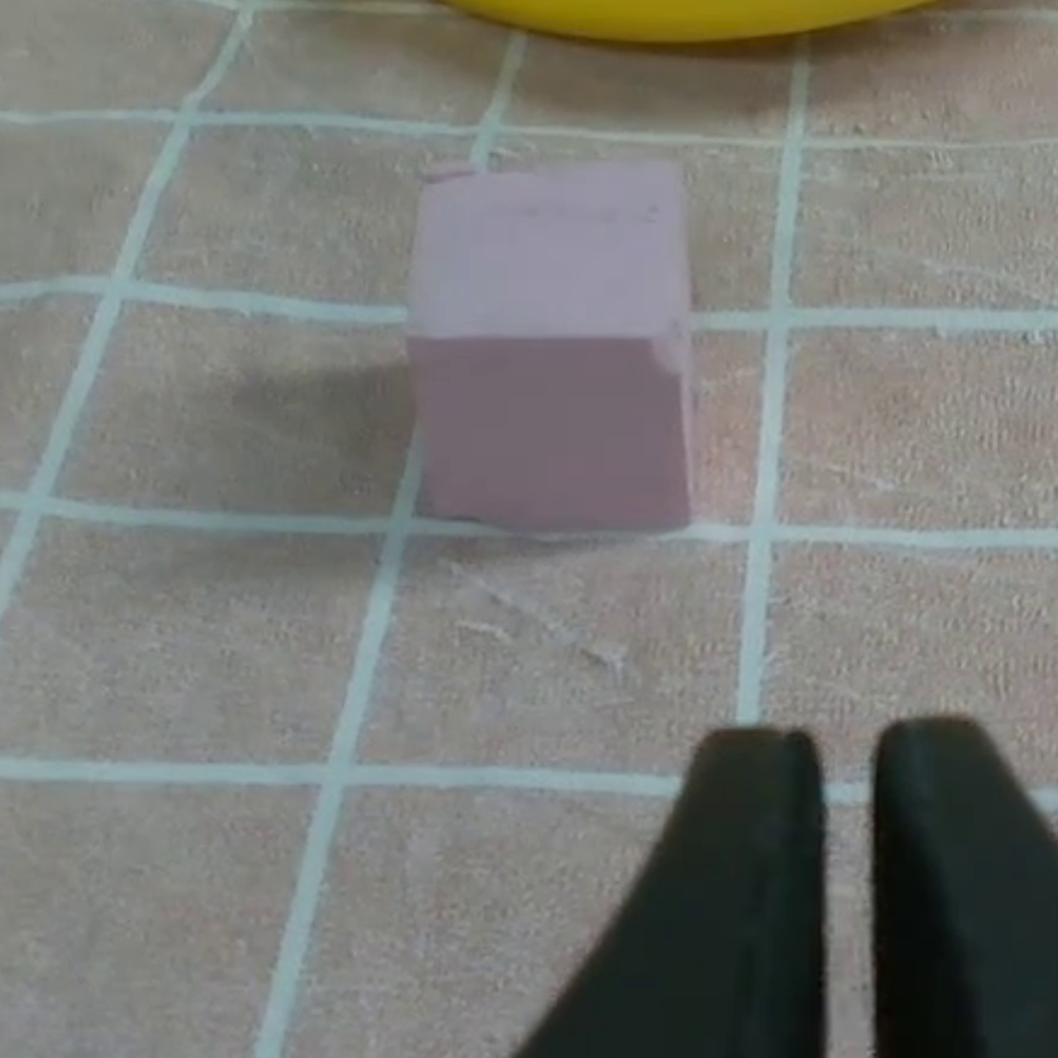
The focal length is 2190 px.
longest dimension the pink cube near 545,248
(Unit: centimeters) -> 4.8 centimetres
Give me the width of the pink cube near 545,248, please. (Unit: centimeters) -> 3.4 centimetres
